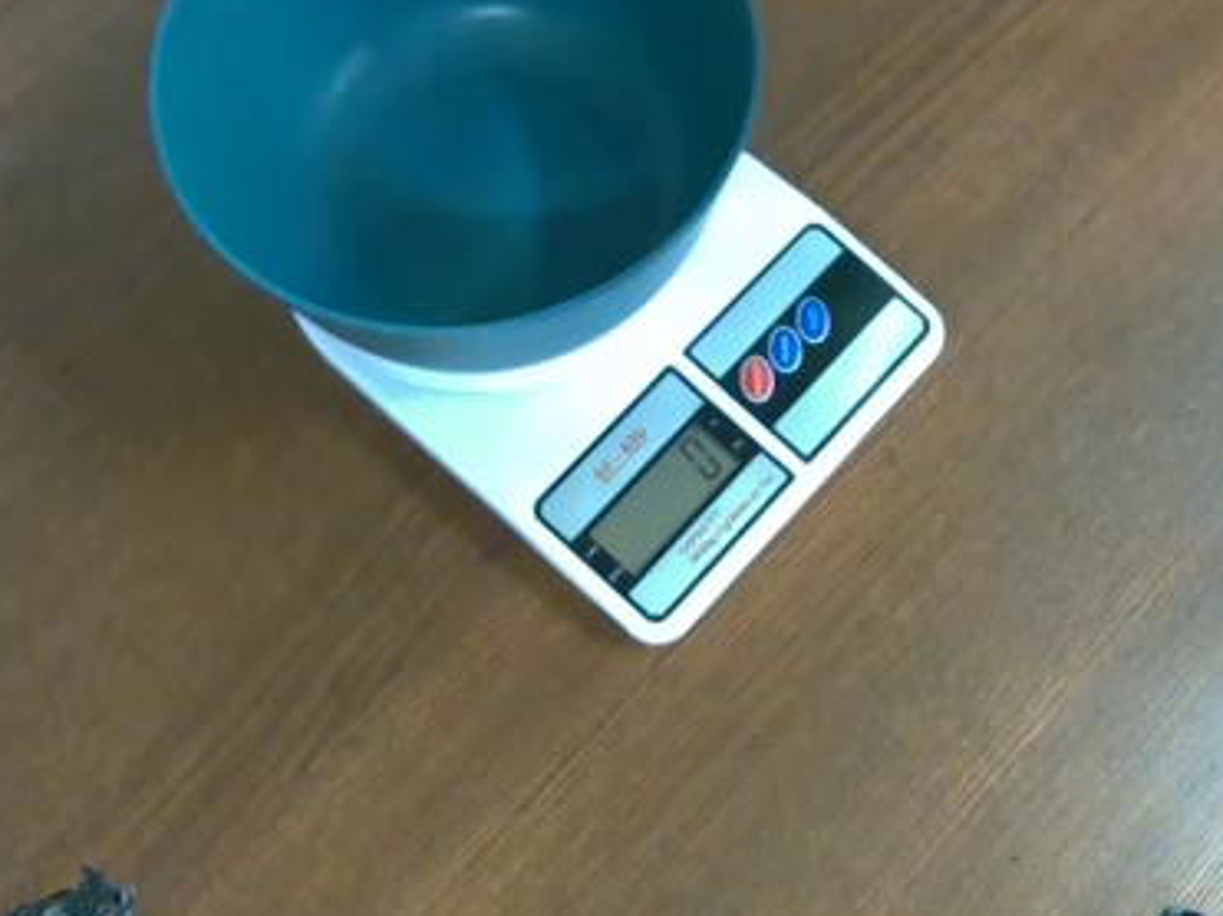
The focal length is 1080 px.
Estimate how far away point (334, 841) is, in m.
0.340
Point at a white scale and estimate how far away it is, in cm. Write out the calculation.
Location: (651, 446)
Endpoints: (480, 495), (772, 173)
Span in the image = √((772 - 480)² + (495 - 173)²) = 435 px
Physical span ≈ 15.2 cm
Distance = focal length × physical span / span in the image = 1080 × 15.2 / 435 = 37.7 cm
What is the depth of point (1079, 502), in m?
0.364
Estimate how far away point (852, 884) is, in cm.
33.4
